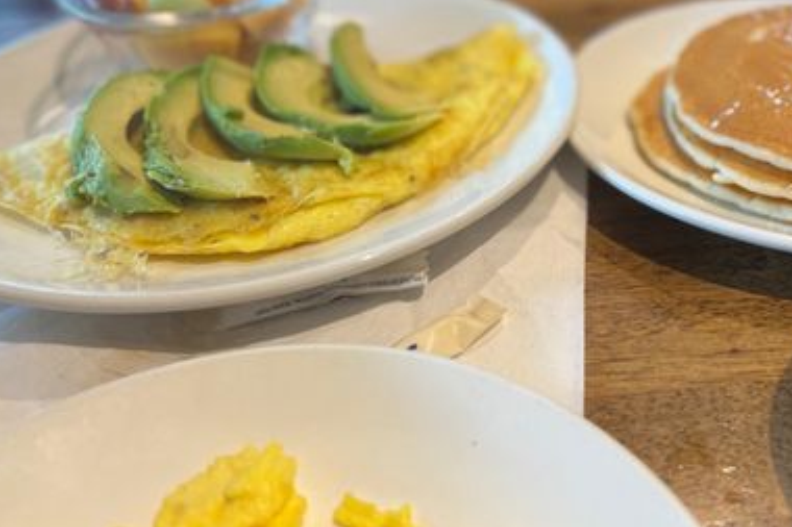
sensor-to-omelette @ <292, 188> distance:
485 mm
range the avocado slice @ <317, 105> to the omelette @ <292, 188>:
59 mm
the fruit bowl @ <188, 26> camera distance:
557 mm
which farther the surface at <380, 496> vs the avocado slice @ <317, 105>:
The avocado slice @ <317, 105>
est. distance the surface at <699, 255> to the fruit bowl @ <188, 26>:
230 mm
